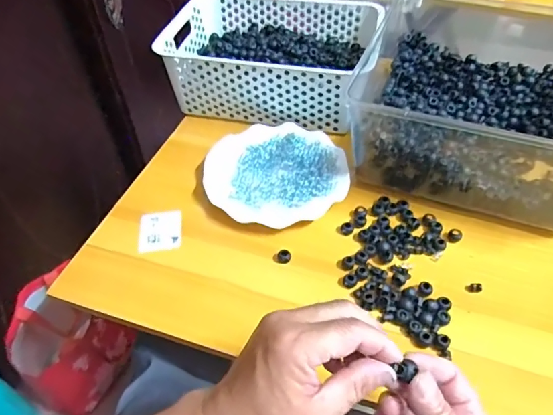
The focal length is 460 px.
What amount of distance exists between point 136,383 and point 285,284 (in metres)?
0.19

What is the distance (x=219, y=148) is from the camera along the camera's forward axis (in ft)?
2.09

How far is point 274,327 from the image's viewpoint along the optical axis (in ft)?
0.97

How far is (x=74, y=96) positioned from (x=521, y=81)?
2.483ft

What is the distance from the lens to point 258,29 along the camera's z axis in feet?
2.54

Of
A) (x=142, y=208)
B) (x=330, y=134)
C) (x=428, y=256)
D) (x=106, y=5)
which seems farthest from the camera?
(x=106, y=5)

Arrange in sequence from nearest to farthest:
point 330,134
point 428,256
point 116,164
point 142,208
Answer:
point 428,256, point 142,208, point 330,134, point 116,164

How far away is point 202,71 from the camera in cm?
64.0

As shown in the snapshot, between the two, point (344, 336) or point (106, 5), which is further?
point (106, 5)

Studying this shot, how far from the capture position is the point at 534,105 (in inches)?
25.43

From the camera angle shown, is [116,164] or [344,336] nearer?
[344,336]

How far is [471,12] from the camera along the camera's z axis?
1.39m

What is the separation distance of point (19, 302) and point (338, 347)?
729 millimetres

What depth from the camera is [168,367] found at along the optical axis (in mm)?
512

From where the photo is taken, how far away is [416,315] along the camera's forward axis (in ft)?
1.53

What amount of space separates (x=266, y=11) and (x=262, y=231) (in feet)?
1.34

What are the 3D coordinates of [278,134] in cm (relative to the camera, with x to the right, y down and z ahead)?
(0.2, -10.3, 65.1)

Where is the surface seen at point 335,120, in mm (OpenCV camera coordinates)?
(84, -123, 651)

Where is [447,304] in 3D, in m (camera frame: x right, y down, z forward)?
(0.175, 0.100, 0.471)

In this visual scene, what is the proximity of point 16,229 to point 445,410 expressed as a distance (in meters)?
0.80

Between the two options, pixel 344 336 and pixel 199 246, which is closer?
pixel 344 336

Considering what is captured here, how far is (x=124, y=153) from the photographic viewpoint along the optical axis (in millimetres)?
981

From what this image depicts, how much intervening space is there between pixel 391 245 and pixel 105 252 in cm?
33.1
